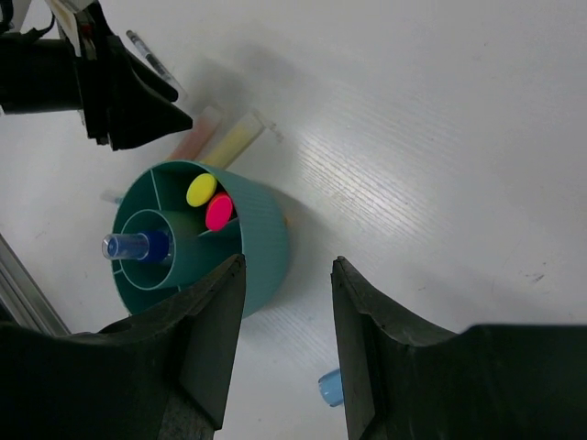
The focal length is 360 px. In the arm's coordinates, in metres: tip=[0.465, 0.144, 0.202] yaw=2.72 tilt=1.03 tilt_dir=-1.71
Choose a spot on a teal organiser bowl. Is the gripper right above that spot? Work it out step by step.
Teal organiser bowl: pixel (255, 234)
Going straight down, the gripper lands at: (385, 258)
Gap right in the picture ≈ -0.082 m
Gap up in the picture ≈ 0.019 m
Picture right, in the arm's axes = (cos(yaw), sin(yaw)) = (cos(2.72), sin(2.72)) = (-0.912, 0.409)
Picture up, in the arm's axes = (-sin(yaw), cos(yaw)) = (-0.409, -0.912)
Move = gap right × picture right + gap up × picture up = -0.082 × (-0.912, 0.409) + 0.019 × (-0.409, -0.912) = (0.067, -0.051) m
Target = tip + move = (0.465, 0.144) + (0.067, -0.051) = (0.532, 0.093) m
Length of the move = √(0.067² + (-0.051)²) = 0.084 m
Lined up (within 0.02 m)? 0.084 ≥ 0.02, so no
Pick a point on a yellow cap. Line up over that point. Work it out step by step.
Yellow cap: pixel (203, 188)
Going straight down, the gripper lands at: (385, 258)
Gap right in the picture ≈ -0.104 m
Gap up in the picture ≈ 0.051 m
Picture right, in the arm's axes = (cos(yaw), sin(yaw)) = (cos(2.72), sin(2.72)) = (-0.912, 0.409)
Picture up, in the arm's axes = (-sin(yaw), cos(yaw)) = (-0.409, -0.912)
Move = gap right × picture right + gap up × picture up = -0.104 × (-0.912, 0.409) + 0.051 × (-0.409, -0.912) = (0.074, -0.089) m
Target = tip + move = (0.465, 0.144) + (0.074, -0.089) = (0.539, 0.055) m
Length of the move = √(0.074² + (-0.089)²) = 0.116 m
Lined up to begin with (within 0.02 m)? 0.116 ≥ 0.02, so no
